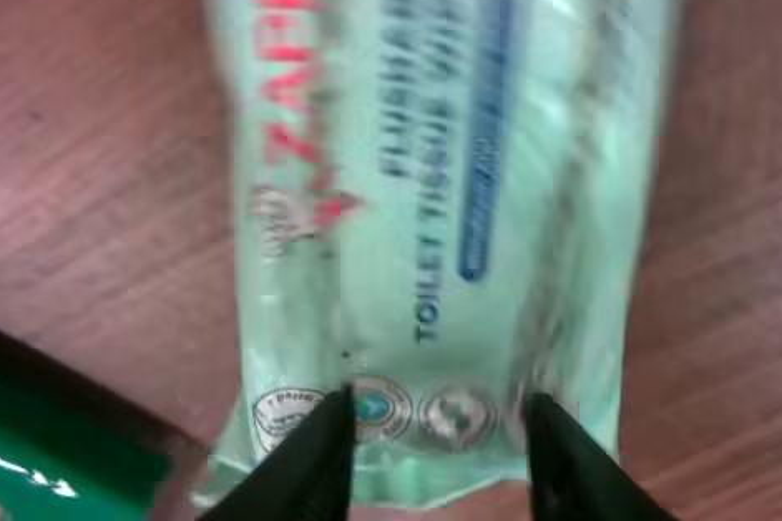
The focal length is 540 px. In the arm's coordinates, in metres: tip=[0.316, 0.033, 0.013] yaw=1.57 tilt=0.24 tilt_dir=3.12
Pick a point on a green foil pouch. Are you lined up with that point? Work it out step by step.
Green foil pouch: pixel (444, 50)
Spot straight below the gripper: (440, 378)
Error right in the image: about 0.000 m
Error up in the image: about 0.065 m
Image right, in the arm's axes = (cos(yaw), sin(yaw)) = (cos(1.57), sin(1.57)) = (0.001, 1.000)
Image up, in the arm's axes = (-sin(yaw), cos(yaw)) = (-1.000, 0.001)
Move = error right * image right + error up * image up = 0.000 * (0.001, 1.000) + 0.065 * (-1.000, 0.001) = (-0.065, 0.000) m
New position = tip + move = (0.316, 0.033) + (-0.065, 0.000) = (0.251, 0.033) m
Length of the move = sqrt((-0.065)^2 + 0.000^2) = 0.065 m
Lined up (within 0.02 m)? 0.065 >= 0.02, so no
